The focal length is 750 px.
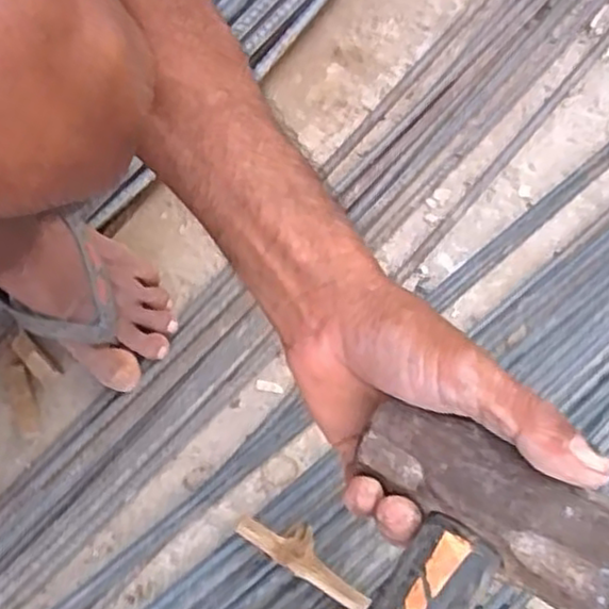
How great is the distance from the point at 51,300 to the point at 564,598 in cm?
42.4

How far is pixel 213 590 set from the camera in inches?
23.06

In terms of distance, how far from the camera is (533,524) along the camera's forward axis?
0.963 ft

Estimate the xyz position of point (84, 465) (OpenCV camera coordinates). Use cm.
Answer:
(-18.1, 13.2, 60.9)

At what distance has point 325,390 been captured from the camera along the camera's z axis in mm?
351

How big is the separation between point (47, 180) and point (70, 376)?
0.461 metres

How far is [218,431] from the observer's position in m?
0.639

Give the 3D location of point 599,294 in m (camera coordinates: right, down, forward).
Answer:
(0.246, -0.010, 0.659)

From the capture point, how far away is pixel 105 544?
2.003 feet

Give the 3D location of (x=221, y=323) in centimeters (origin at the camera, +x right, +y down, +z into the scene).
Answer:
(-7.2, 1.6, 64.8)

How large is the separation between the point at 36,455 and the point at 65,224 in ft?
0.657

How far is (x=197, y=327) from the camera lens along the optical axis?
25.67 inches

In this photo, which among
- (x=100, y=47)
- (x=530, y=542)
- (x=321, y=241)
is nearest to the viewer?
(x=100, y=47)

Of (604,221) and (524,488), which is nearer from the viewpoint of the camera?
(524,488)

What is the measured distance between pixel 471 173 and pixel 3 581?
52.7 cm

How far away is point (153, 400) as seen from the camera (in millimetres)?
629

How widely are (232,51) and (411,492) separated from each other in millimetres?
220

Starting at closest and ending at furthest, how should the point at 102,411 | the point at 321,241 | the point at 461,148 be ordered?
the point at 321,241, the point at 102,411, the point at 461,148

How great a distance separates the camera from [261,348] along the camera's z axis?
64.0 centimetres

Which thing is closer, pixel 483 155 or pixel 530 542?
pixel 530 542

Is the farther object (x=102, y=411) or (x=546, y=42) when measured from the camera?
(x=546, y=42)

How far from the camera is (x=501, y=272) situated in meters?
0.676

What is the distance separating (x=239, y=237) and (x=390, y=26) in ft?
1.533
